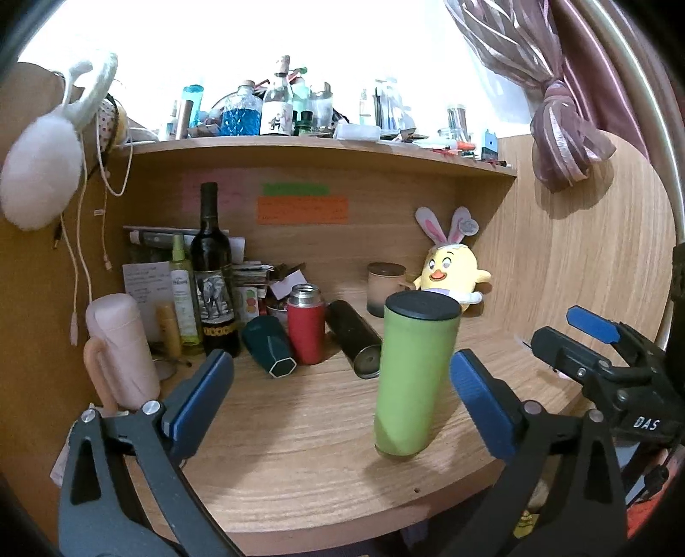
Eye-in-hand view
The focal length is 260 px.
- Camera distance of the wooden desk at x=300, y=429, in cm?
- ~28.2 cm
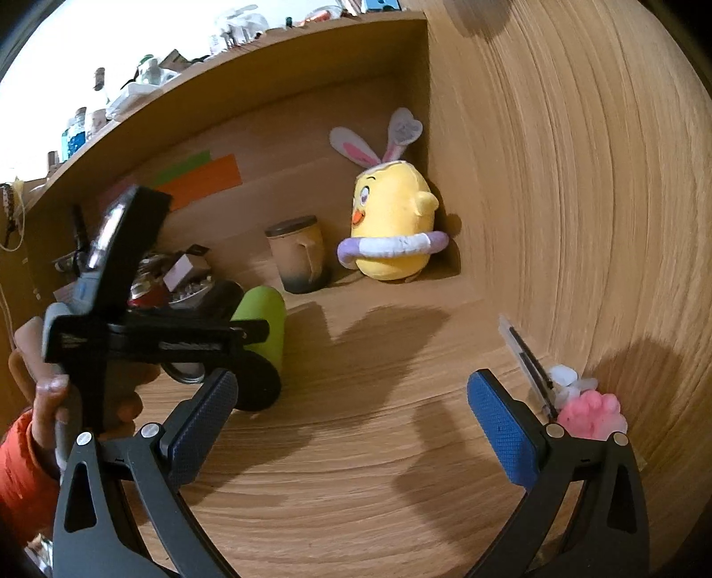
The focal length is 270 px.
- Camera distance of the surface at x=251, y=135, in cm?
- ~41.7 cm
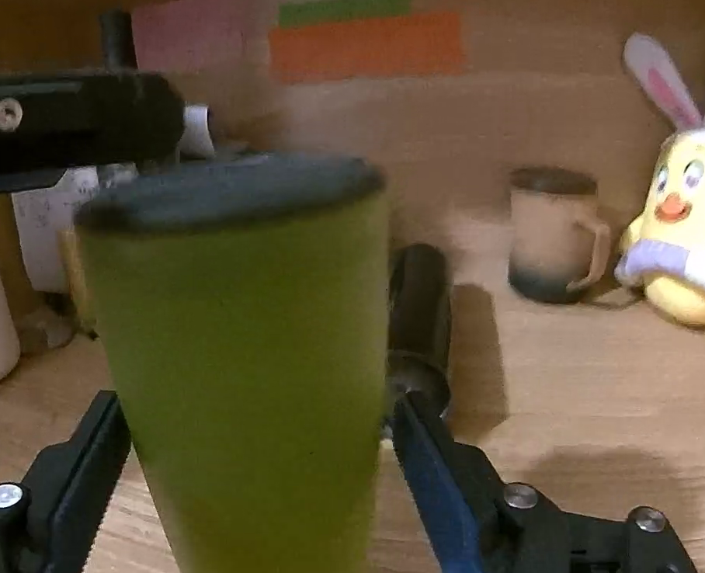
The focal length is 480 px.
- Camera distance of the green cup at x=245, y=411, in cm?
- ~8.0 cm
